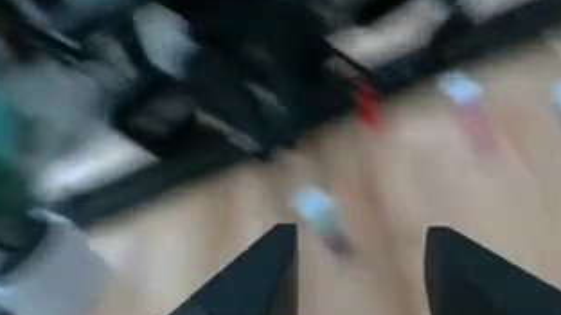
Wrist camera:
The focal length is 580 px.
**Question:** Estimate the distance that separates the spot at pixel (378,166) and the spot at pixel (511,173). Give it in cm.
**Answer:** roughly 12.7cm

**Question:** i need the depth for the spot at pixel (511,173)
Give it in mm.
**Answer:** I'd say 469mm.

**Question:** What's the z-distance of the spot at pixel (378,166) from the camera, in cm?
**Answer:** Roughly 55.2cm.

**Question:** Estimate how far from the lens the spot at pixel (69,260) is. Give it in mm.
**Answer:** Its depth is about 577mm.

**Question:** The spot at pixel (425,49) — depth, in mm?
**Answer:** The camera is 601mm from the spot at pixel (425,49).

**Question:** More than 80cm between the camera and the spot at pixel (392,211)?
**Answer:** no

